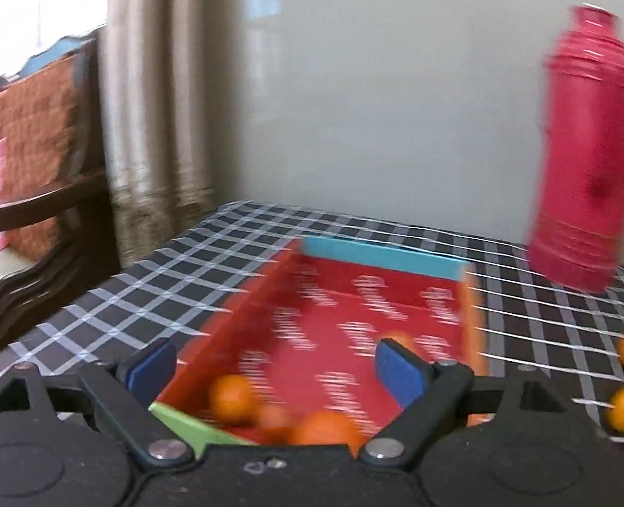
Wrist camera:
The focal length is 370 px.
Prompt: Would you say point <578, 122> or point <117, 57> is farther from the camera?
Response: Point <117, 57>

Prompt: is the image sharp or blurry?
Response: a bit blurry overall

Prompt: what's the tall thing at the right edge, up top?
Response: It's a tall, glossy pinkish-red container shaped like a flask, narrowing towards the top.

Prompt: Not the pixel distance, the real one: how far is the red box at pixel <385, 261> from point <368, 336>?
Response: 7.4 centimeters

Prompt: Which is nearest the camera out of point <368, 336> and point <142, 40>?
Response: Point <368, 336>

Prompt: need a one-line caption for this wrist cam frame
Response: A gripper reaches toward an open red box with orange round items in it, on a black and white checked tablecloth.

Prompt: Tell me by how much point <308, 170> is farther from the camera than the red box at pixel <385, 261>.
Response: 27.5 centimeters

